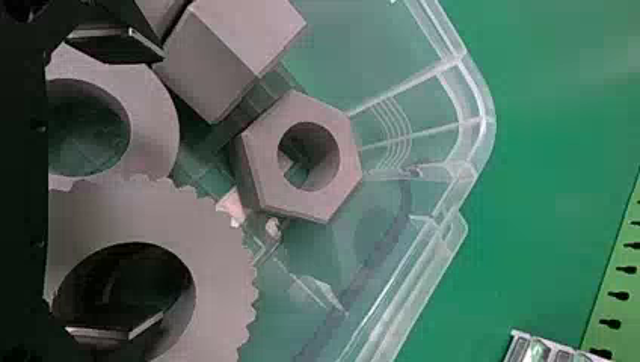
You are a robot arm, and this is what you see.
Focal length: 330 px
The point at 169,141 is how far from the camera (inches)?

7.2 in

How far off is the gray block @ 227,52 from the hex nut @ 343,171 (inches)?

4.5 in

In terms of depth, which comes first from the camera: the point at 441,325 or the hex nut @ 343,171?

the hex nut @ 343,171

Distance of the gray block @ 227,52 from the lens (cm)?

17.1 cm

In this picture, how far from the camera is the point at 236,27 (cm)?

17.2 cm

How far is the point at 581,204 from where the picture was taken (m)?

0.520 m

